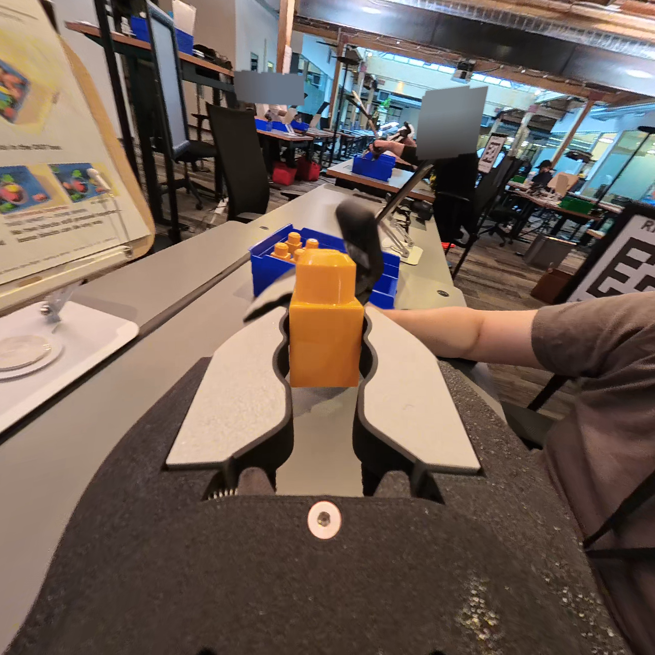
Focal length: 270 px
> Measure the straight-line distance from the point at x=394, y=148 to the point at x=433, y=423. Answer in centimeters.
265.5
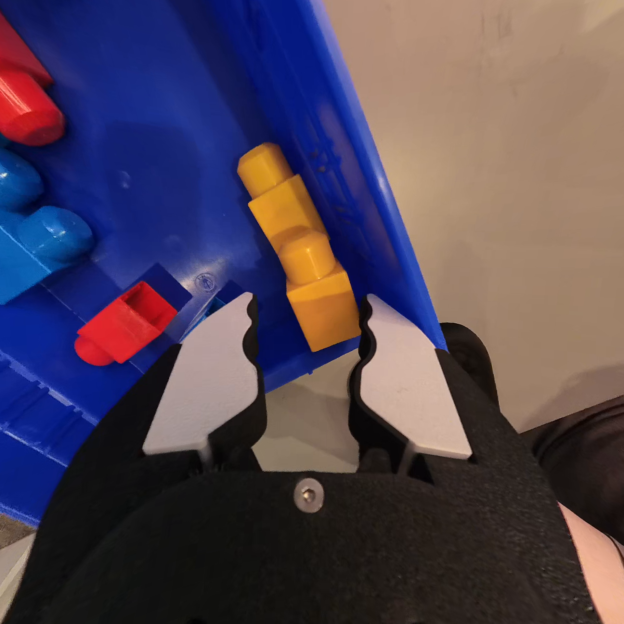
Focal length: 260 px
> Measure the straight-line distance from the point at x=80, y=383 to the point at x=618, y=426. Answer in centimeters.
54.7
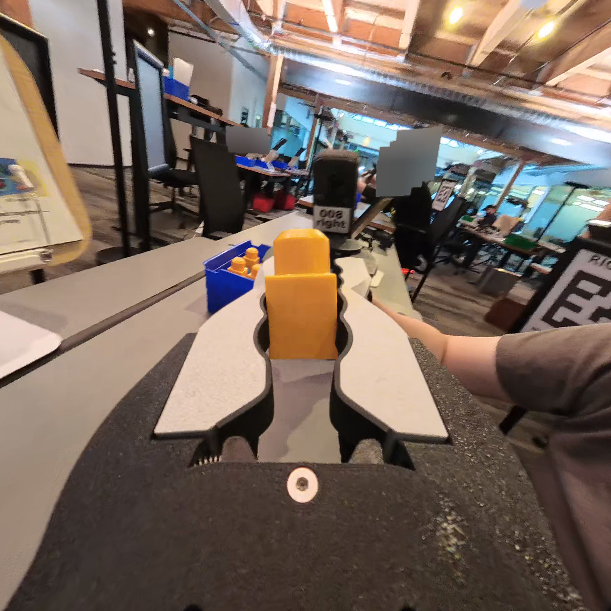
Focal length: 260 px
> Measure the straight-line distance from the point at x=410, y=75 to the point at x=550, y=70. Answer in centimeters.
204.9
